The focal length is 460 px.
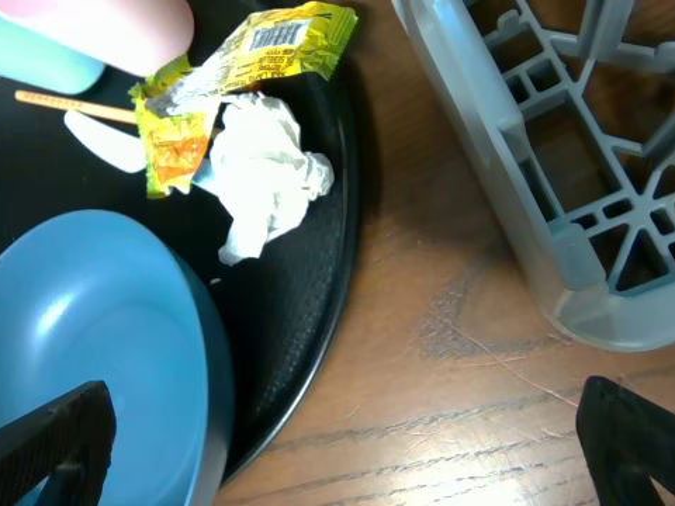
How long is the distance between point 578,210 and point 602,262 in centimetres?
2.4

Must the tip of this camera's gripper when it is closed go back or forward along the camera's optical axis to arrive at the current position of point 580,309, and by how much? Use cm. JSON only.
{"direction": "forward", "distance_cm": 7.0}

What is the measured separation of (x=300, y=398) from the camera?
0.211 meters

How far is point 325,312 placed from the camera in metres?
0.220

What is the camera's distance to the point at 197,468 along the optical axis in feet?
0.591

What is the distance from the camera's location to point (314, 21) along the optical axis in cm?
19.9

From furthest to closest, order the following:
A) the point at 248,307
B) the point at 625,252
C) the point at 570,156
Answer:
the point at 248,307
the point at 570,156
the point at 625,252

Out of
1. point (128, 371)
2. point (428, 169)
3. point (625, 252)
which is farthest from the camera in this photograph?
point (128, 371)

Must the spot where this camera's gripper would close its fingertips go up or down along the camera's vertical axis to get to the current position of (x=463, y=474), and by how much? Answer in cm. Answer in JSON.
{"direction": "down", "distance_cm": 6.4}

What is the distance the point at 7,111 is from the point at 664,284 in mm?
420

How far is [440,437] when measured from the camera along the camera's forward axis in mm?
206

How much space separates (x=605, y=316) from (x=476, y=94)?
0.099 m

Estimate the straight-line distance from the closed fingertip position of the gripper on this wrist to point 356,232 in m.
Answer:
0.126

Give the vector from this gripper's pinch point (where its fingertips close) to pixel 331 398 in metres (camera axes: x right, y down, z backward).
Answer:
(-0.005, 0.038, -0.133)

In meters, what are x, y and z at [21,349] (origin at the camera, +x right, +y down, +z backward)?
(-0.194, 0.059, -0.282)

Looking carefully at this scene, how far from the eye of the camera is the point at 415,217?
0.720 ft

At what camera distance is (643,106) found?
0.186m

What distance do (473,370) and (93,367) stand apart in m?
0.224

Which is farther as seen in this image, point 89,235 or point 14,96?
point 14,96

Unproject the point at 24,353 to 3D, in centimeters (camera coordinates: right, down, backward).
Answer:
(-19.3, 6.2, -28.3)

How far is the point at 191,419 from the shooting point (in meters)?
0.246

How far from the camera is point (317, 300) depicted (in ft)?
0.743

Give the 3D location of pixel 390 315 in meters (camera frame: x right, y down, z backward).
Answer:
(0.026, 0.030, -0.220)

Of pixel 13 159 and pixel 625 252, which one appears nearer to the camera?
pixel 625 252

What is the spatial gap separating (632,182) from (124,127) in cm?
28.3

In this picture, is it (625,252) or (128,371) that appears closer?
(625,252)

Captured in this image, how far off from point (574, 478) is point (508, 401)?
3.8cm
